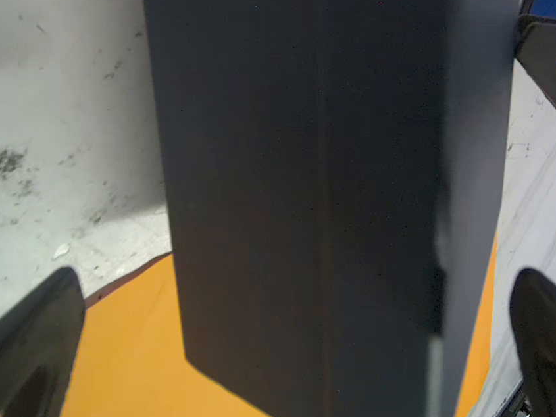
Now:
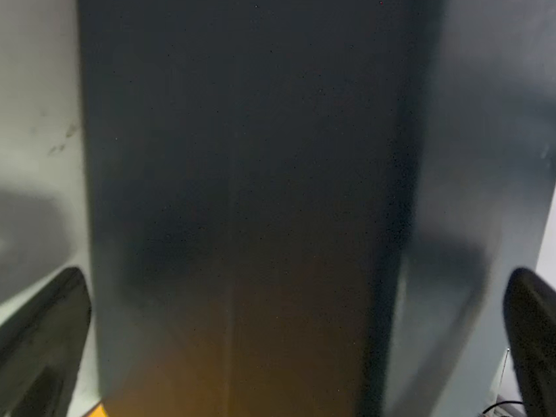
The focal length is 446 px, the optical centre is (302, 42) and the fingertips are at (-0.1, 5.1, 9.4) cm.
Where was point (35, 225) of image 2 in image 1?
[97, 124]
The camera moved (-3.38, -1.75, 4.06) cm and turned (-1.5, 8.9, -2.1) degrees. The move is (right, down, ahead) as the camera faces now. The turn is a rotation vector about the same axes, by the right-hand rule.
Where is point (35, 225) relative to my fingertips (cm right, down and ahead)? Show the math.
Match in image 1: (97, 124)
Lens distortion: small
With the camera's turn undone = (97, 124) rotated by (1.5, -8.9, 2.1) degrees = (4, 109)
Shift in y = 109 - 225 = -116 px
Pixels from centre = 109 - 42 = 67 px
Depth = (focal length * move down - pixels from centre * move ahead) / shift = (446 * (-1.75) - 67 * 4.06) / (-116) = (-780.5 - 272.02) / (-116) = -1052.52 / (-116) = 9.1 cm
Right of the camera: about -5.4 cm
Down from the camera: about 3.5 cm
From the fingertips = (right, down, depth) - fingertips = (-5.4, 3.5, 9.1) - (-0.1, 5.1, 9.4) = (-5.3, -1.6, -0.3) cm
Between the fingers? no
